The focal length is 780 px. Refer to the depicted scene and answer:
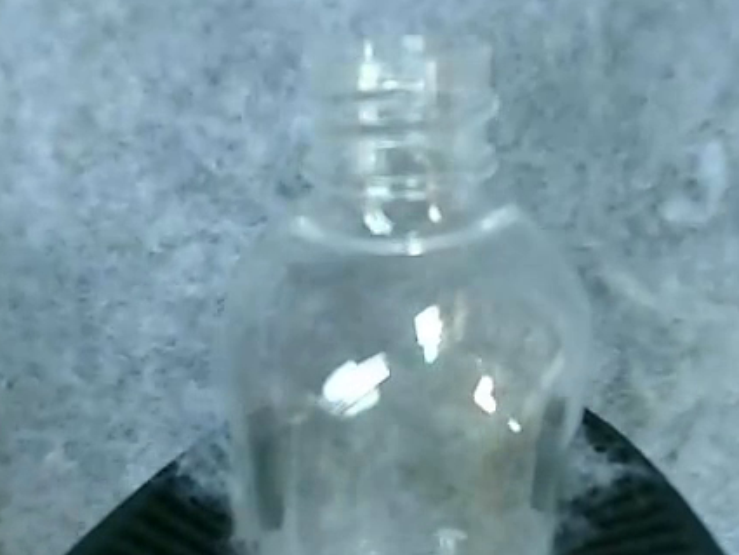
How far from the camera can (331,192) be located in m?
0.10

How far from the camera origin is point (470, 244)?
4.17 inches

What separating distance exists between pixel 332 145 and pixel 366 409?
0.04m

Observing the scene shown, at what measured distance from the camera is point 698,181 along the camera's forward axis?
0.357ft

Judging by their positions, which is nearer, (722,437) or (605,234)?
(605,234)

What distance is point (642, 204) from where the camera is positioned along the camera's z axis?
0.11 m

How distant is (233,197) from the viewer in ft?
0.34

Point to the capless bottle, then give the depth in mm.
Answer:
(395,418), 114 mm

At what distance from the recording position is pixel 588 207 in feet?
0.36

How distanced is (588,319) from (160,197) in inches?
2.49

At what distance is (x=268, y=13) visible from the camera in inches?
3.52

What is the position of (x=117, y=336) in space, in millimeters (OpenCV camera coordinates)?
(-37, 9, 114)

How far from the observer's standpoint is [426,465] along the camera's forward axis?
11.7 cm

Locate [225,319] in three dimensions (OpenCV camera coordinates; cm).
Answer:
(-2.0, 0.6, 11.0)

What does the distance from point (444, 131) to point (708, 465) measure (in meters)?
0.09

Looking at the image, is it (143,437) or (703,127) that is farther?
(143,437)

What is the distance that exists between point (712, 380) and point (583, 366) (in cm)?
2.7

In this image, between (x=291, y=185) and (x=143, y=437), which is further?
(x=143, y=437)
